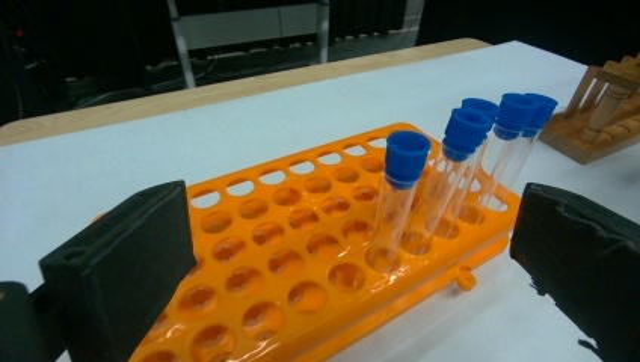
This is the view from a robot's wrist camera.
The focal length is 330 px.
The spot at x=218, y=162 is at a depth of 0.31 m.
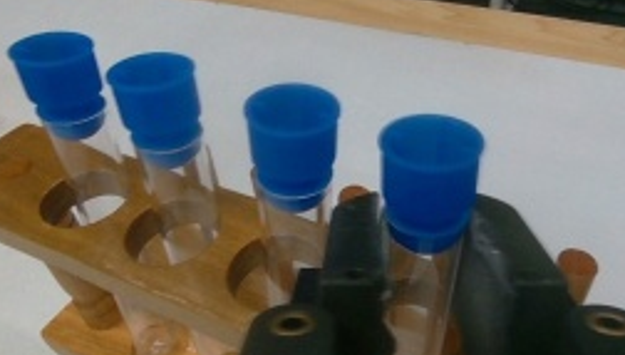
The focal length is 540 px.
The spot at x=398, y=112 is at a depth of 0.30 m.
